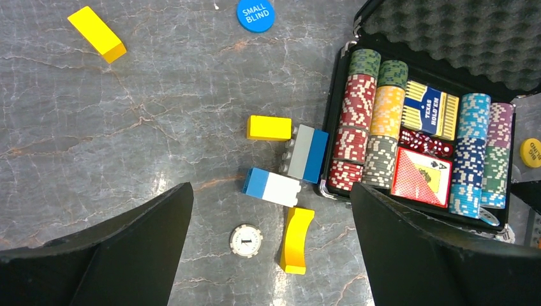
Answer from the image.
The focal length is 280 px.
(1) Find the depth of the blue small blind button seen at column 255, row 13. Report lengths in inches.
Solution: 14.1 inches.
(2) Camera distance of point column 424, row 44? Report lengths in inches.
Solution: 14.2 inches.
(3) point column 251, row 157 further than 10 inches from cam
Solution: Yes.
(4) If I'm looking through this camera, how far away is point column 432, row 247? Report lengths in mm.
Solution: 73 millimetres.
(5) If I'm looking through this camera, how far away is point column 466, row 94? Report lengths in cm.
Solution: 40.1 centimetres.
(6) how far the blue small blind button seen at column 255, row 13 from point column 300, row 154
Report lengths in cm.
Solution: 19.5 centimetres.
